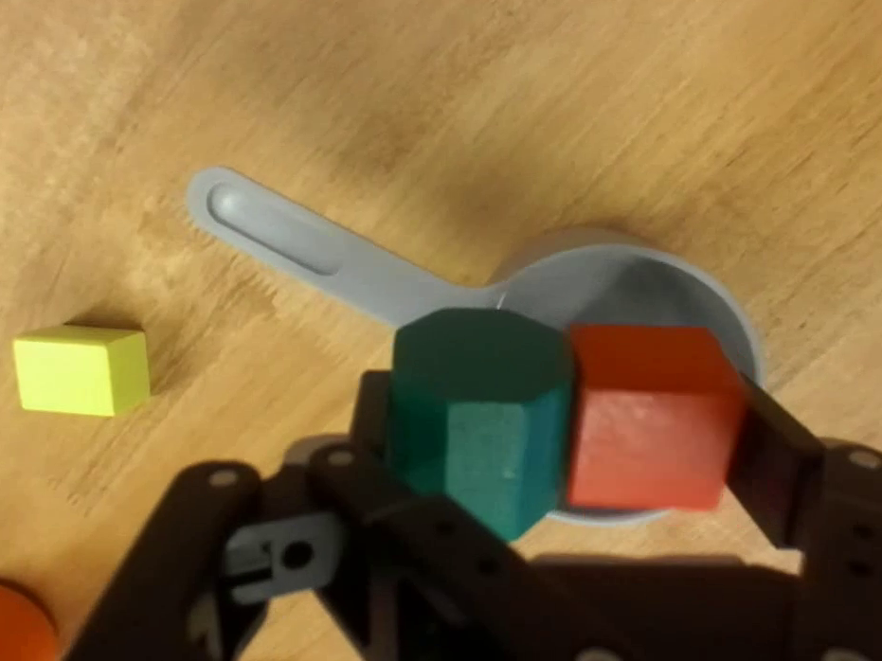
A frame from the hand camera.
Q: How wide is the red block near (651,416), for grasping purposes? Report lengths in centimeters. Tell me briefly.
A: 3.4cm
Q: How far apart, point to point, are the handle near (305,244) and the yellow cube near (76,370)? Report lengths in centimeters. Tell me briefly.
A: Close to 10.8cm.
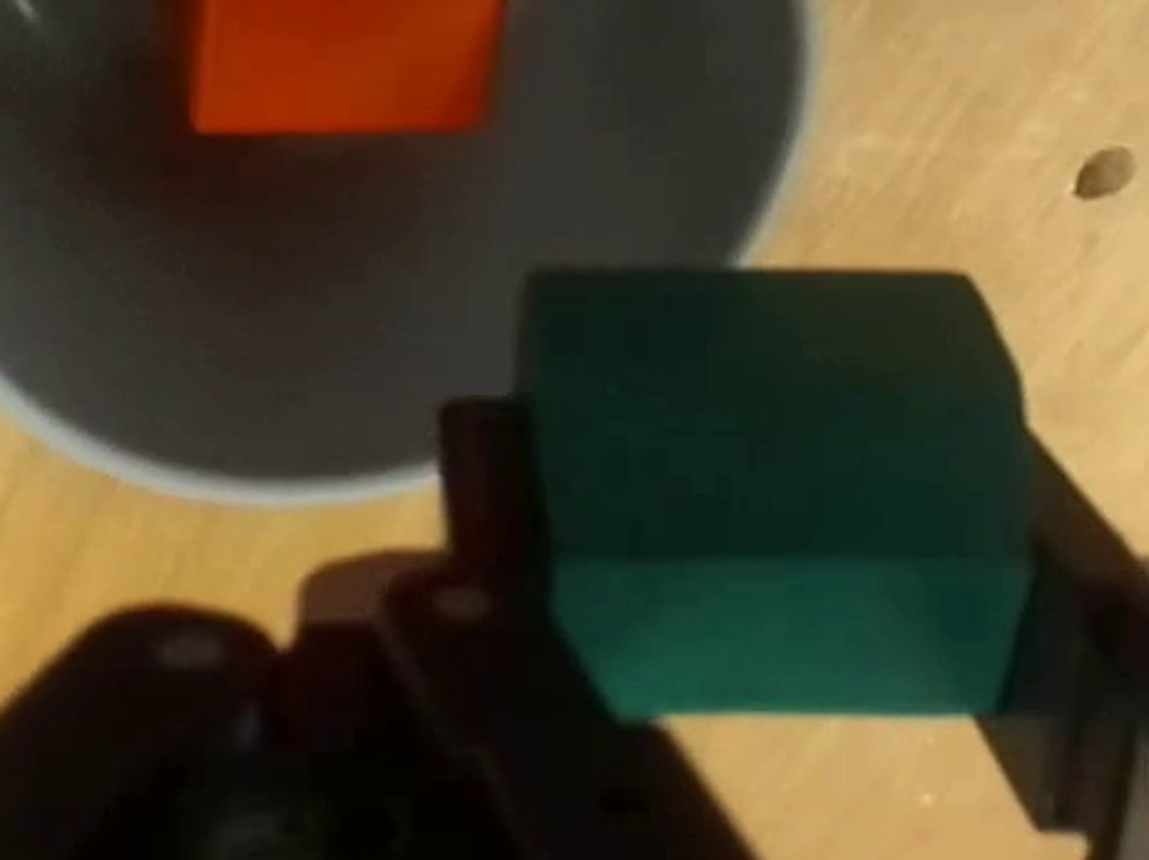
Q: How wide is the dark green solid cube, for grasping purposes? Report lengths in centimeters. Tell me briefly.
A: 4.0cm
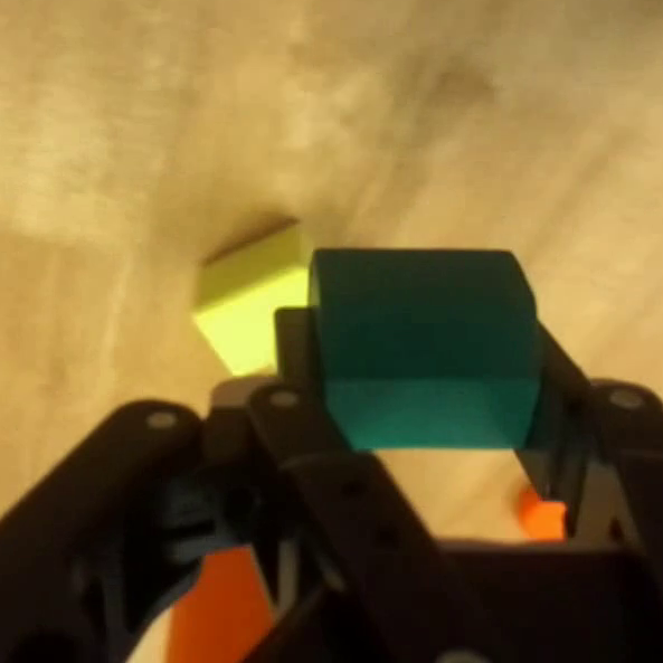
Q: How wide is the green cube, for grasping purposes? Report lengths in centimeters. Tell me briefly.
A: 4.0cm
